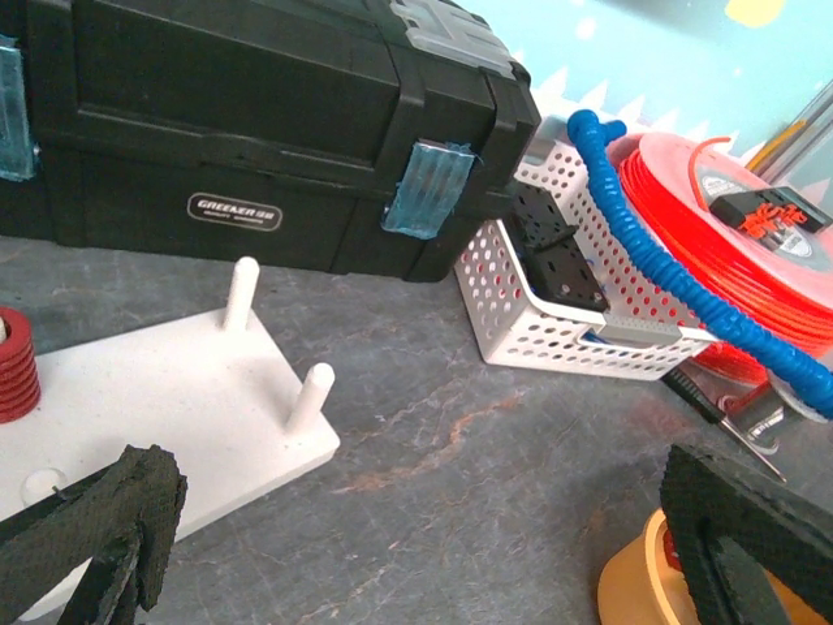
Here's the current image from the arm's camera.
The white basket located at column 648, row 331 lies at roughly 38.5cm from the camera.
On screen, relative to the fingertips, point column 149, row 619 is lower.
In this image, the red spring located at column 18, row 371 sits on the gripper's left.
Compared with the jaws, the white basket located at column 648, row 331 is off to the right.
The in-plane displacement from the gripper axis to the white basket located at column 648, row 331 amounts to 16.7cm right and 10.4cm down.
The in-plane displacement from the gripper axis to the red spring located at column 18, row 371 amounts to 18.1cm left and 4.6cm down.
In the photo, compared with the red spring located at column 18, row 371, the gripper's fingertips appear lower.
